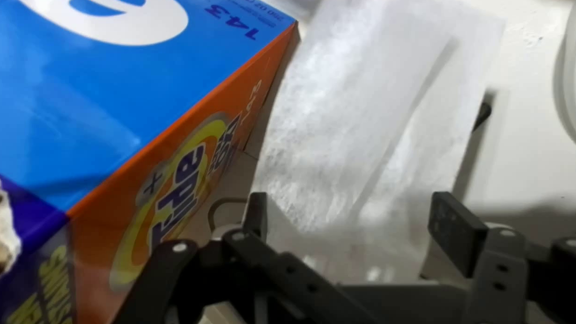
Give me the range from the camera to pixel <515, 298>. (in centimeters) Round it.
8 cm.
Tell me the distance between the camera and pixel <273, 253>. (in centimeters) Round it.
10 cm.
What depth would a depth sensor at the camera report for pixel <396, 206>, in centimeters? Round it.
20 cm.
So how far away from us is pixel <525, 180> in this picture, in centimeters? Round it.
30 cm.
What's the as-the-crow-flies distance from pixel <396, 206> to pixel <525, 180>, in centimeters? Round it.
18 cm.
